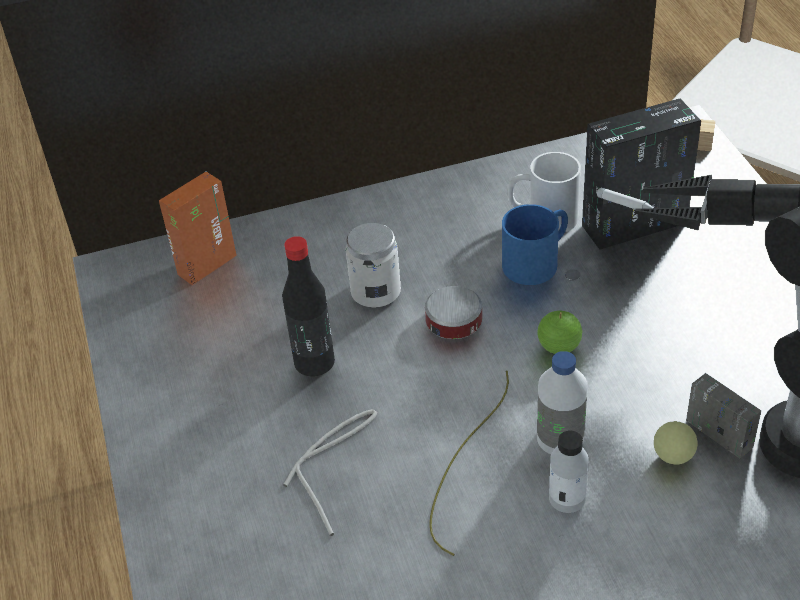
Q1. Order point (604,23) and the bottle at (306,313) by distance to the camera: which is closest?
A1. bottle at (306,313)

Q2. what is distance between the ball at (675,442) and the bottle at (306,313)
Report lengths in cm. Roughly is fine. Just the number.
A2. 52

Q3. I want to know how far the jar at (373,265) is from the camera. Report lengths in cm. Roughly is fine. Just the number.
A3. 182

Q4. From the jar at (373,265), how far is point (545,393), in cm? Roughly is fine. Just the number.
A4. 36

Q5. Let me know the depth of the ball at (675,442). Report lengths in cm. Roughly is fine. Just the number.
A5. 160

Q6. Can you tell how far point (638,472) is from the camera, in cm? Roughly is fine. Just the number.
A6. 163

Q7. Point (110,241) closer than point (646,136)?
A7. no

